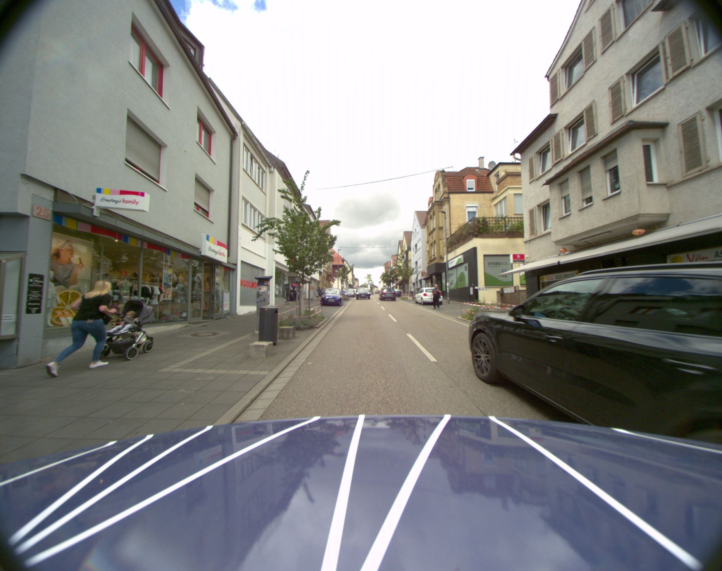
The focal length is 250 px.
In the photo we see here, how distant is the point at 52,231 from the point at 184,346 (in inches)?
140

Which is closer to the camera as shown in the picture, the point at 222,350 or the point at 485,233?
the point at 222,350

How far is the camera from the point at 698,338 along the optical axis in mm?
1617

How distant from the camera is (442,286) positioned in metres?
31.2

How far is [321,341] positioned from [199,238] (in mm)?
7025

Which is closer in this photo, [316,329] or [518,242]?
[316,329]

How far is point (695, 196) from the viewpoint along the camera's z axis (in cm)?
696

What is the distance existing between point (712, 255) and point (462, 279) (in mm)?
16214

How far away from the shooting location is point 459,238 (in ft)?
78.3

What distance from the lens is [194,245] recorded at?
10080mm

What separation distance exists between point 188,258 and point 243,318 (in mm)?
4398

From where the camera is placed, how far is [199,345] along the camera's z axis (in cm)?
711

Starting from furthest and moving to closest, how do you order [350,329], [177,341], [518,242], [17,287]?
1. [518,242]
2. [350,329]
3. [177,341]
4. [17,287]

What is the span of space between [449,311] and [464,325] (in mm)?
5932

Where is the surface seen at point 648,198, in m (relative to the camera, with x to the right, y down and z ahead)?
(8.52, -2.66, 7.56)

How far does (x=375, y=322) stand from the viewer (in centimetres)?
1197

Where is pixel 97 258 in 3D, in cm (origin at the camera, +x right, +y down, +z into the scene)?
(-772, -88, 738)

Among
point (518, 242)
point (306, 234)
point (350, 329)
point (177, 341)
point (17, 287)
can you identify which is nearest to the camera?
point (17, 287)

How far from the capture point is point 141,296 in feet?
24.5

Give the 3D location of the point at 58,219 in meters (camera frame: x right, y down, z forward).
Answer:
(-6.01, -1.36, 5.01)

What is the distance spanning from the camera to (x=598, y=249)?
9.45 meters

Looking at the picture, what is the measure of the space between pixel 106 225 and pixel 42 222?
37.3 inches

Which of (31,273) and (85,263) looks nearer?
(31,273)
